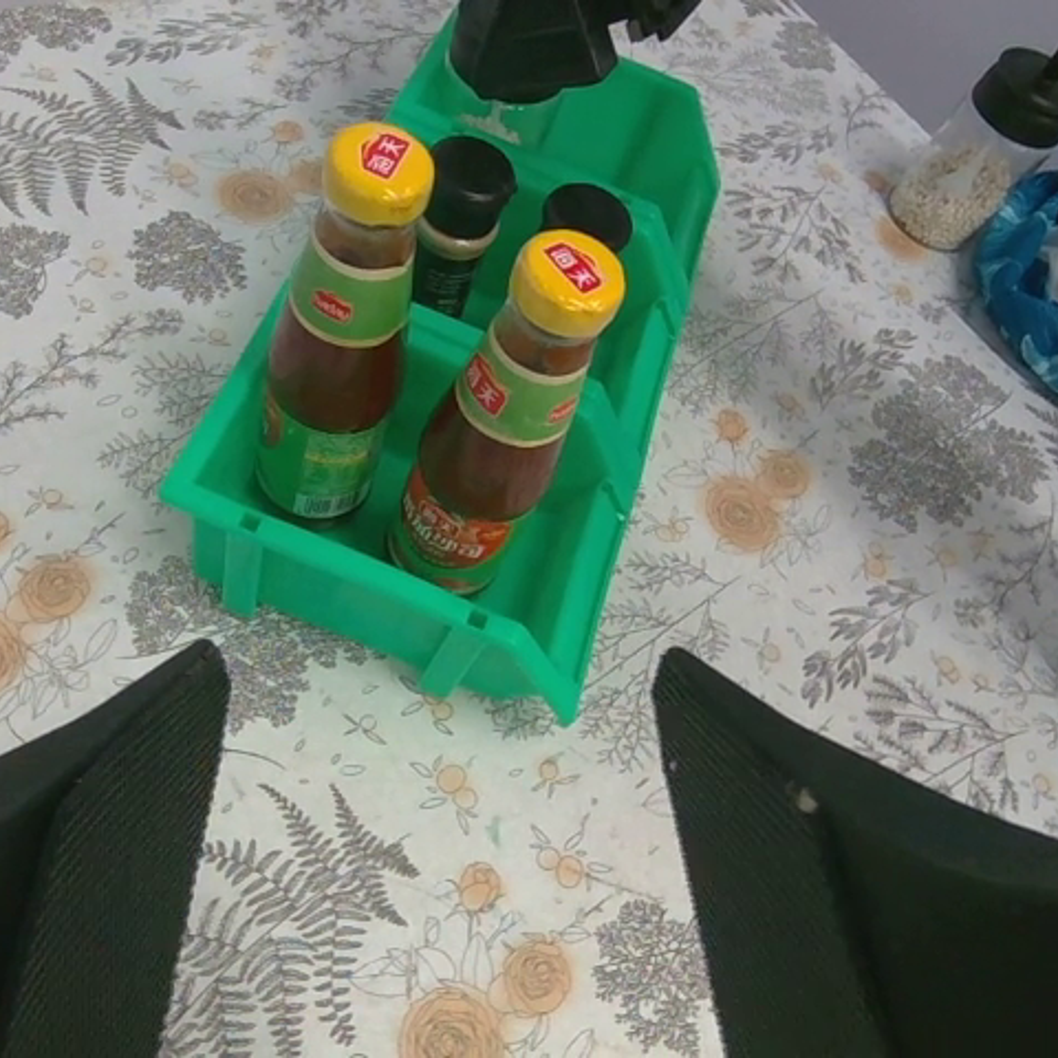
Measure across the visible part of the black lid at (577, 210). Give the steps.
True size ≈ 4.0 cm
Endpoints: (545, 200), (632, 227)
Apparent size = √((632 − 545)² + (227 − 200)²) = 91 px
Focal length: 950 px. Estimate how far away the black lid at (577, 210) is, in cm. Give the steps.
Depth = focal length × true size ÷ apparent size = 950 × 4.0 ÷ 91 = 41.8 cm
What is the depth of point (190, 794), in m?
0.13
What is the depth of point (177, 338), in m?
0.46
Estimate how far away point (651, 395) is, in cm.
47.1
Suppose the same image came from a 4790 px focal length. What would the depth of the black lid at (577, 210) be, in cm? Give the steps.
Depth = focal length × true size ÷ apparent size = 4790 × 4.0 ÷ 91 = 210.5 cm
